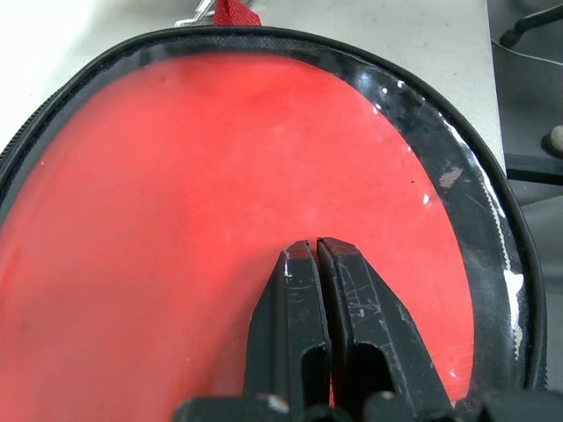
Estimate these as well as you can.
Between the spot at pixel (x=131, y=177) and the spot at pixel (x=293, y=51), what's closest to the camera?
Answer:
The spot at pixel (x=131, y=177)
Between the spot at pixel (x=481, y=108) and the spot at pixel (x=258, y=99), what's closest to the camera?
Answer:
The spot at pixel (x=258, y=99)
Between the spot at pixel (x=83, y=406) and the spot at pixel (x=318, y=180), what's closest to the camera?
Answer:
The spot at pixel (x=83, y=406)
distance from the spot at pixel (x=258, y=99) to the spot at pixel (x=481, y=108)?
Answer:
Approximately 0.104m
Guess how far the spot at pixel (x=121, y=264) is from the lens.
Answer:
Approximately 0.102m
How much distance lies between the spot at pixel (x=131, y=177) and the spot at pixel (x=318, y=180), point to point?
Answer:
Approximately 0.062m
